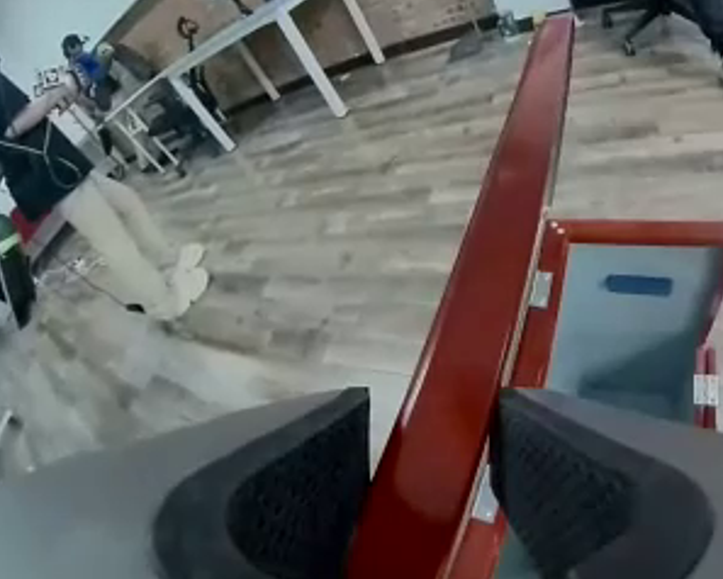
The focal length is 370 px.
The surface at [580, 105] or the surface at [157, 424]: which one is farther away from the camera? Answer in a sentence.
Measured from the camera, the farther of the surface at [580, 105] and the surface at [157, 424] is the surface at [157, 424].
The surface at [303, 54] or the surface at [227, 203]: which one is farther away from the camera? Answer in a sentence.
Measured from the camera, the farther of the surface at [303, 54] and the surface at [227, 203] is the surface at [227, 203].
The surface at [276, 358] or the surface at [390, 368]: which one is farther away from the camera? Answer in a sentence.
Measured from the camera, the farther of the surface at [276, 358] and the surface at [390, 368] is the surface at [276, 358].
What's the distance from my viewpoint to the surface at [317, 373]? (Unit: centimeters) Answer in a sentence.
Looking through the camera, the surface at [317, 373] is about 107.6 cm away.
